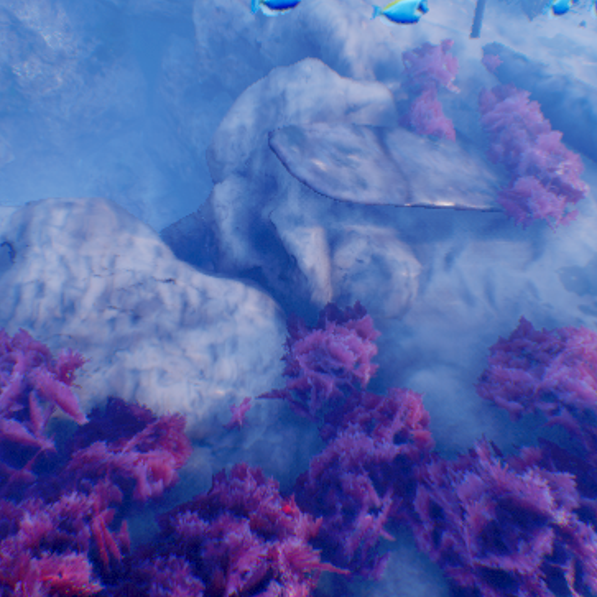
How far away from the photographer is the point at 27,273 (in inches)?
286

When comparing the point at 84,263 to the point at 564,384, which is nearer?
the point at 564,384

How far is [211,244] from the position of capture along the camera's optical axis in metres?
9.07

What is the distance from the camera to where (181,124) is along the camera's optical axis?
43.0 ft

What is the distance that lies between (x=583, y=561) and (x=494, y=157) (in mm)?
6351

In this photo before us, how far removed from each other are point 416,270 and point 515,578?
169 inches

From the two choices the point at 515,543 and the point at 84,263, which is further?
the point at 84,263

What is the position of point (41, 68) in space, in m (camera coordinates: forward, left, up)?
(11.97, 6.22, 5.60)

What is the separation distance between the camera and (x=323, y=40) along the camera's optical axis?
9924mm

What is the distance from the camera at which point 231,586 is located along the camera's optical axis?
426 cm

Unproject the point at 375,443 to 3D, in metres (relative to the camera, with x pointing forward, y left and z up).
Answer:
(5.49, -0.76, -1.39)

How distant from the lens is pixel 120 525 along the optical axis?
475 centimetres

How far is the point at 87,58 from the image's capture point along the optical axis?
40.9 ft

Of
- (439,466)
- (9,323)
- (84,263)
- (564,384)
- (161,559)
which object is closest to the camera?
(161,559)

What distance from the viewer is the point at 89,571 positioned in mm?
3974

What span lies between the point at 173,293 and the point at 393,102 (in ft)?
17.9

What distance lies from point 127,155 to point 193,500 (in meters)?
12.2

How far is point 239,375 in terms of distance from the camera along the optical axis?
6791mm

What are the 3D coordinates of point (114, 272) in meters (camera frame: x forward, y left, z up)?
(7.58, 2.68, 0.42)

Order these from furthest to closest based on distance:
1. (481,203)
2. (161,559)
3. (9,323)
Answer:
(481,203) > (9,323) > (161,559)

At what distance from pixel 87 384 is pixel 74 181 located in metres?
11.1

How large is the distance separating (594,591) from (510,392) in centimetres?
192

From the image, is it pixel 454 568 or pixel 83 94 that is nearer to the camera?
pixel 454 568
